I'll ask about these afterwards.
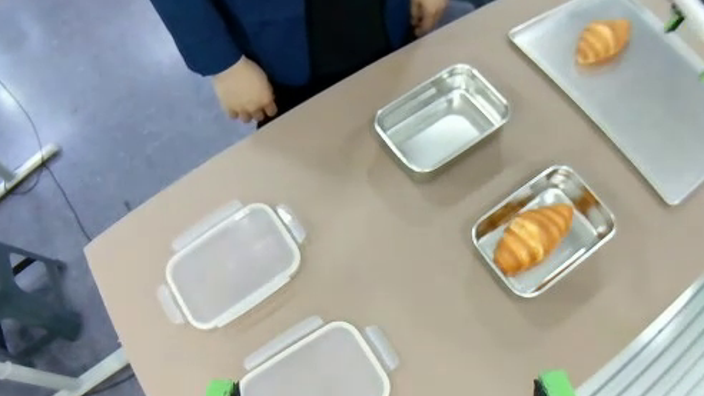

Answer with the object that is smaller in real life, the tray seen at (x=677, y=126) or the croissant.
The croissant
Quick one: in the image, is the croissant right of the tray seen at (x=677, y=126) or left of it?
Left
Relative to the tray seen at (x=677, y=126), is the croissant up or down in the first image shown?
Down
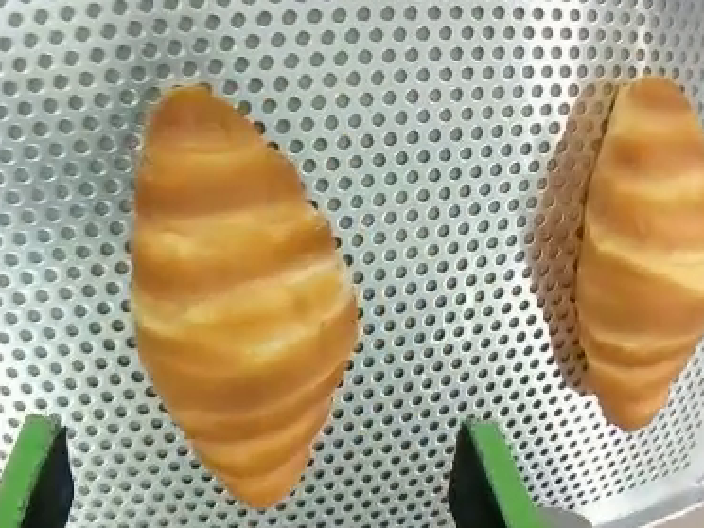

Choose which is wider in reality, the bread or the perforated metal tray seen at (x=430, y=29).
The perforated metal tray
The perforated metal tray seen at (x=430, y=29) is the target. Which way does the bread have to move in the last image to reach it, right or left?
Right
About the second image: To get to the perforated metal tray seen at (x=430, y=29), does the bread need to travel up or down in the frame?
Up
